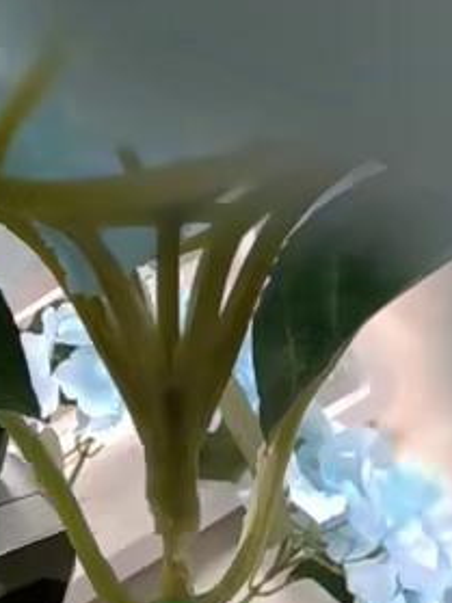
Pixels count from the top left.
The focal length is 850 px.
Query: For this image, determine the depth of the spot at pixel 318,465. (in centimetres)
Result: 41.1 centimetres.
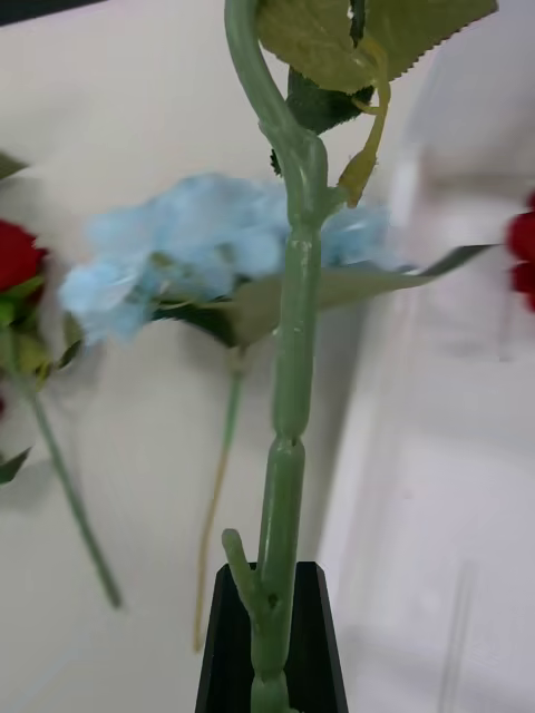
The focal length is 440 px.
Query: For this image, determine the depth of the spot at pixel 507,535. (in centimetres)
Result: 21.7 centimetres.
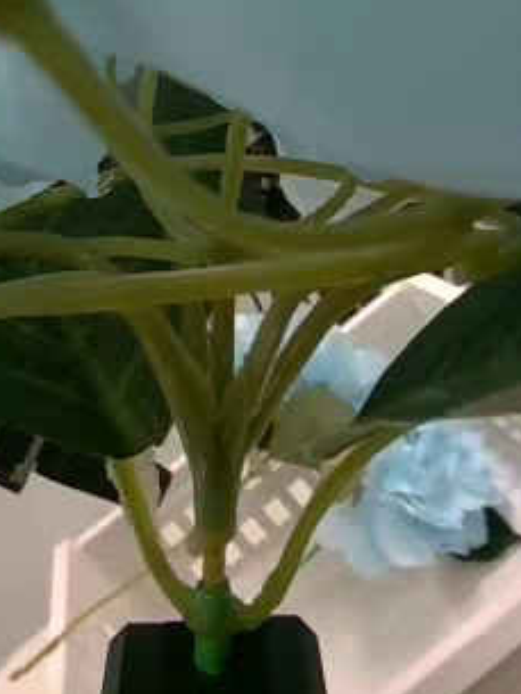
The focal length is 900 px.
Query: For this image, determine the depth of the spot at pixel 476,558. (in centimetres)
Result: 59.4 centimetres.
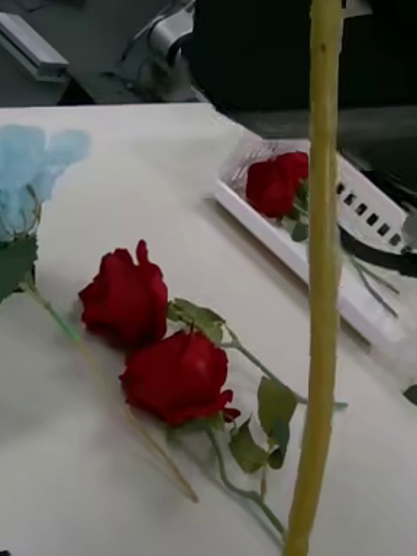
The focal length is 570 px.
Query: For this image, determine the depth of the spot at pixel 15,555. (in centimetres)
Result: 31.2 centimetres.
